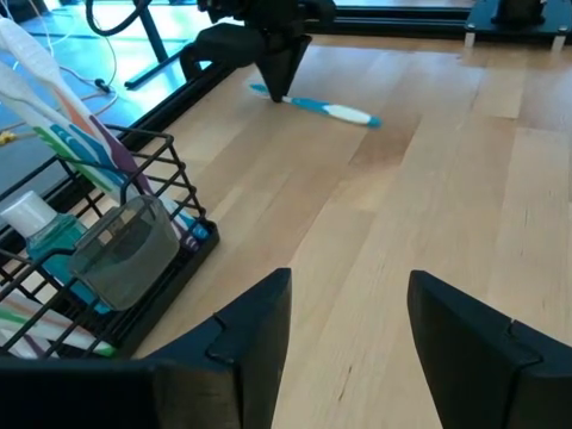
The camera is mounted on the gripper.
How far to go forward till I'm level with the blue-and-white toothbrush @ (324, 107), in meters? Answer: Approx. 0.371 meters.
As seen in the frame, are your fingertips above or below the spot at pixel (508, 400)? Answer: The fingertips appear above the spot at pixel (508, 400) in the frame.
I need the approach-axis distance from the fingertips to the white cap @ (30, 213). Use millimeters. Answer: That'd be 122 millimeters.
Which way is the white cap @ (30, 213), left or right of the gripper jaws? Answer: I'm going with left.
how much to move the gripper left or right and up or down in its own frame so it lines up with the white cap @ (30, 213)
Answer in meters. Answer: Move the gripper 0.183 meters to the left and 0.021 meters down.
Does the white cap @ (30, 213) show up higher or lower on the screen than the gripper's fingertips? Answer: The white cap @ (30, 213) is higher in the frame.
